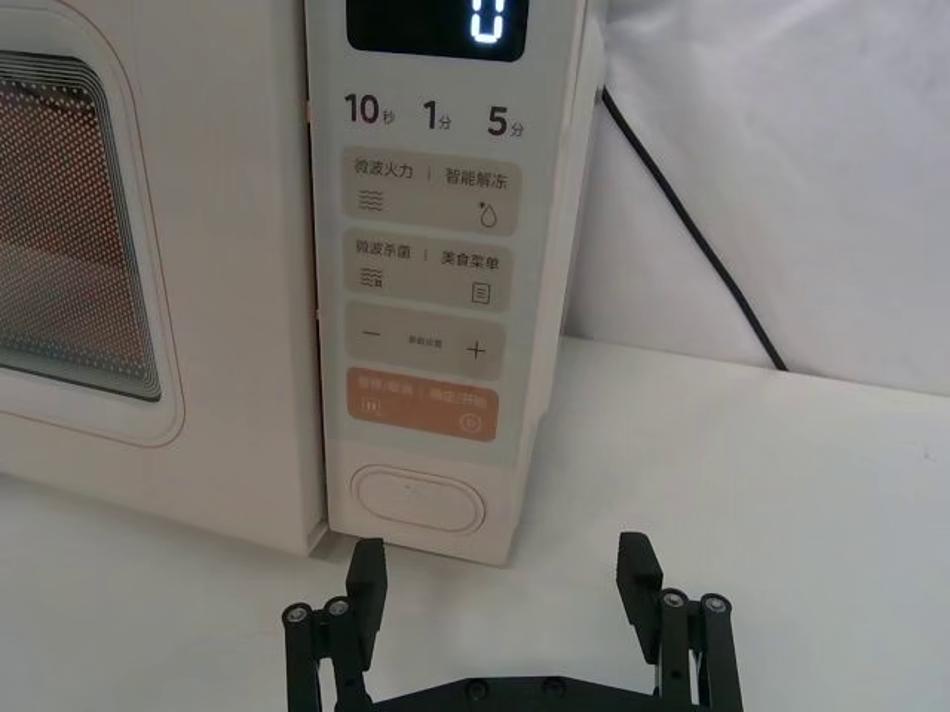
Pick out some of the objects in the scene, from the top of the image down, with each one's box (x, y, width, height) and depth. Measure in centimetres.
1. white microwave oven: [0, 0, 604, 564]; 20.5 cm
2. black power cord: [603, 88, 185, 283]; 42.5 cm

